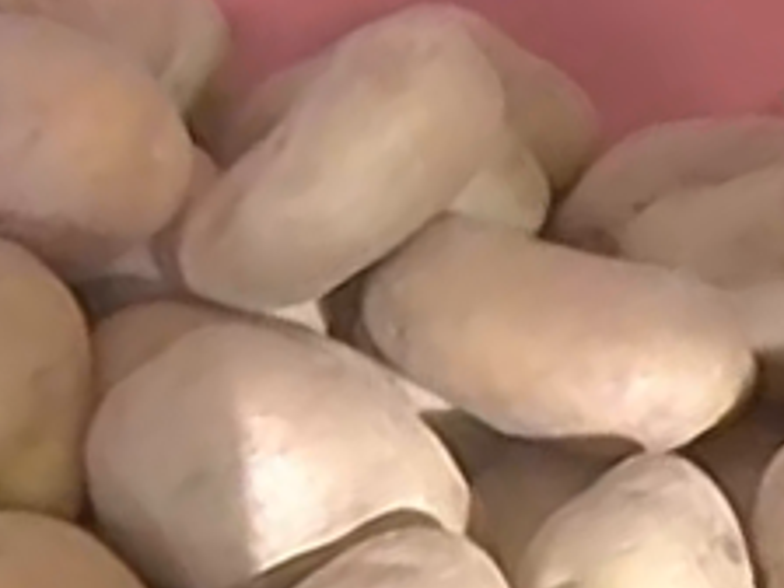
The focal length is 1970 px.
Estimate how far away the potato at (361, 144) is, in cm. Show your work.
Edge pixels: (461, 19), (205, 300)
Actual span ≈ 7.5 cm
Span in pixels = sqrt((461 - 205)^2 + (300 - 19)^2) = 380 px
Distance from the camera = focal length * actual span / span in pixels = 1970 * 7.5 / 380 = 38.9 cm
